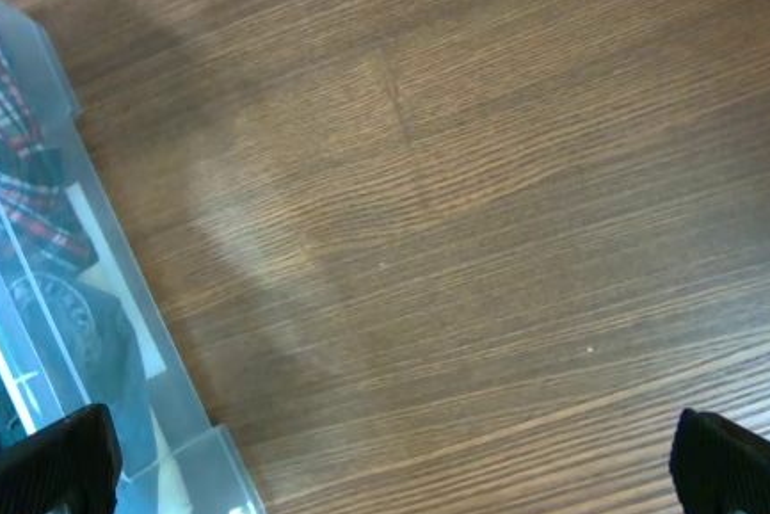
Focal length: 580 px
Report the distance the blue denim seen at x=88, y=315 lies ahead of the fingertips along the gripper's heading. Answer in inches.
Approx. 5.9 in.
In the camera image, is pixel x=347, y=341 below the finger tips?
No.
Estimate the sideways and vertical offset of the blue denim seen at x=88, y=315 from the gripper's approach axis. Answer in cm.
Left by 14.9 cm / down by 7.7 cm.
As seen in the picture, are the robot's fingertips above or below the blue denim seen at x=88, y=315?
Below.
